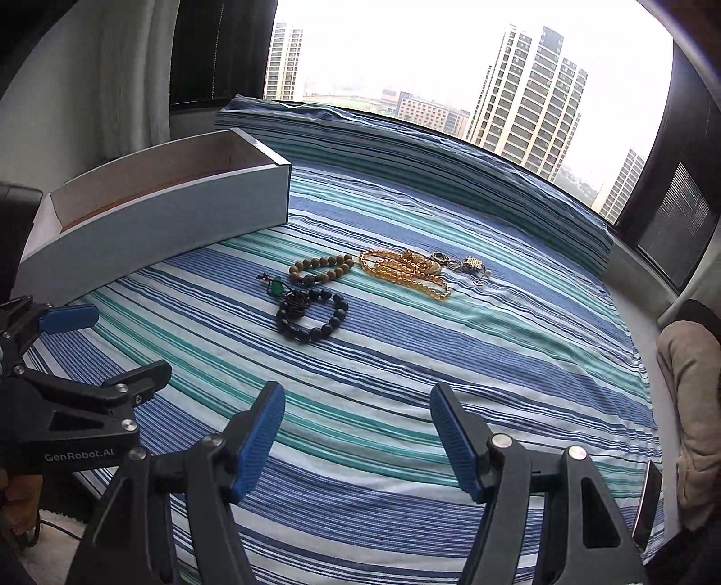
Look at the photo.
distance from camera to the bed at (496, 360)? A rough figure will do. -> 292 millimetres
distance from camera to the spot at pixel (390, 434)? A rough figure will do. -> 219 millimetres
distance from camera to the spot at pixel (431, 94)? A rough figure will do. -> 573 millimetres
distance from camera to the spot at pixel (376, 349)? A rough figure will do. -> 276 millimetres
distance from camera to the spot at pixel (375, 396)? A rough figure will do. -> 243 millimetres
